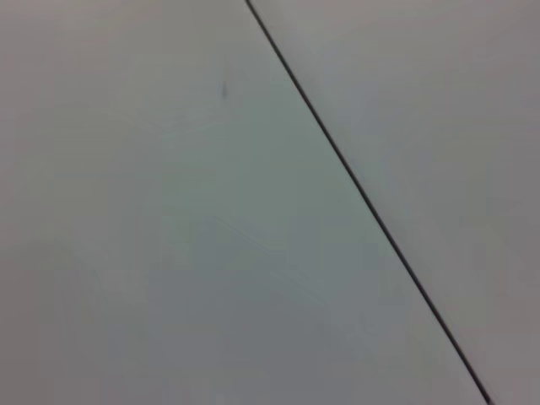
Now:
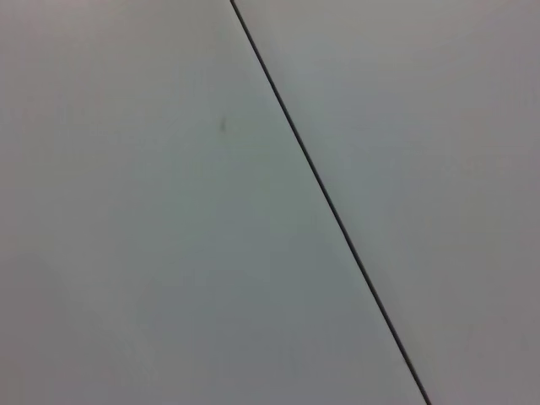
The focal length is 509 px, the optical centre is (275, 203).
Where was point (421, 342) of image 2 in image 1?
[450, 290]
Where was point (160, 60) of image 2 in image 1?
[157, 30]
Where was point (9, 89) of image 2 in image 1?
[10, 77]
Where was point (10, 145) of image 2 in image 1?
[18, 133]
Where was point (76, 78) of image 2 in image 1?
[75, 58]
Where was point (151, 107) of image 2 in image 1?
[153, 80]
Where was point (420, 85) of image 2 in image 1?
[428, 25]
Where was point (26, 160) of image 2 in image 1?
[36, 147]
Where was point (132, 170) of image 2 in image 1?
[141, 145]
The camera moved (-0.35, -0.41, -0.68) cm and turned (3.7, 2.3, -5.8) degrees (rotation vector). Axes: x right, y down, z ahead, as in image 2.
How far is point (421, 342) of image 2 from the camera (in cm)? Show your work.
Match in image 1: (450, 290)
Lens distortion: small
With the camera's turn undone = (450, 290) rotated by (-3.7, -2.3, 5.8) degrees = (418, 339)
Shift in x = 418 - 421 = -3 px, too small to triangulate
Estimated depth ≈ 37.8 cm
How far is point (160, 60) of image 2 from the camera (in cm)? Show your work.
Match in image 1: (157, 30)
Lens distortion: small
With the camera's turn undone = (157, 30) rotated by (-3.7, -2.3, 5.8) degrees = (154, 53)
Shift in y = 53 - 60 = -7 px, too small to triangulate
Estimated depth ≈ 45.2 cm
